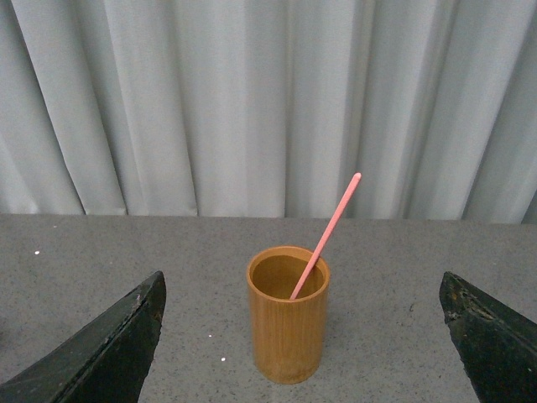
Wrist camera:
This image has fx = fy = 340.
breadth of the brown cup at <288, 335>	75 mm.
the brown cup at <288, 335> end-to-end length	148 mm.
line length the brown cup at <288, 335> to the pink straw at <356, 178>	164 mm.
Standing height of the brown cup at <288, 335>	127 mm.
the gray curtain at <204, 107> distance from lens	562 mm.
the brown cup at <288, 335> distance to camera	321 mm.
